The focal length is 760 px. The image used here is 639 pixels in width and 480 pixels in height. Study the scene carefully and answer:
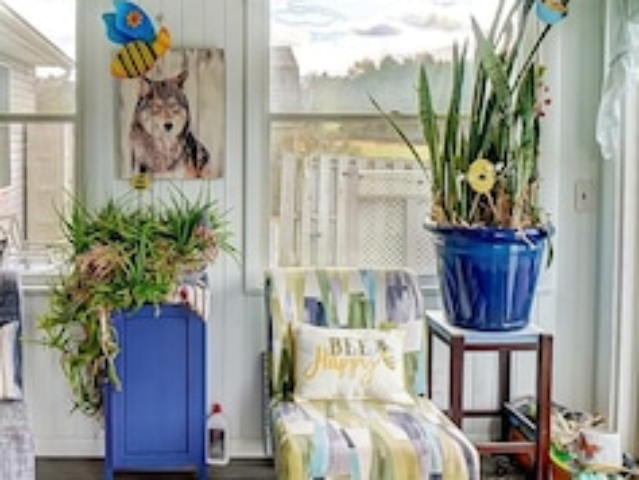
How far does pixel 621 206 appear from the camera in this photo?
3.45 meters

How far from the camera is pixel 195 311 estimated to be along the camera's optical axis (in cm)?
289

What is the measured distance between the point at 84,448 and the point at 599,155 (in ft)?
8.42

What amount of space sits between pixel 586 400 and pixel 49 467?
2332mm

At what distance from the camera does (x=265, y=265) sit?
11.0 ft

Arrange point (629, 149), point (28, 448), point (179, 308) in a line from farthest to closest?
point (629, 149)
point (179, 308)
point (28, 448)

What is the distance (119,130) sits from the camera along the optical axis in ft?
10.2

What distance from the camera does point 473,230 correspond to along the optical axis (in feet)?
9.59

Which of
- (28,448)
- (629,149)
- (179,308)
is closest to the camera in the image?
(28,448)

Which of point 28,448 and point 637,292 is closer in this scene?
point 28,448

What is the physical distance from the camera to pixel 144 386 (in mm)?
2921

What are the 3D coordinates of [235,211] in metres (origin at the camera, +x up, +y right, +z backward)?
(0.13, -0.38, -3.28)

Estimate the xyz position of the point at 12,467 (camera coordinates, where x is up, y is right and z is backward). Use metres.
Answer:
(-0.72, -0.98, -2.36)

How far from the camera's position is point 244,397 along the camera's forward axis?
3421 mm

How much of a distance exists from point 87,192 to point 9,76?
62 cm

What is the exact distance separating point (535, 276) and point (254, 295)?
43.8 inches

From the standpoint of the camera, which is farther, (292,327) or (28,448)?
(292,327)

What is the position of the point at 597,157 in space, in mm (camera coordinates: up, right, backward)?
(379, 1155, -3567)

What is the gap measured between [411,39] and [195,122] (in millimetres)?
1016

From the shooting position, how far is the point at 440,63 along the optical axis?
342 cm

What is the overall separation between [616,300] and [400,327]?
0.99 m

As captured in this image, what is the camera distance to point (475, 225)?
2970 millimetres

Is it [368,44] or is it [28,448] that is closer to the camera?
[28,448]
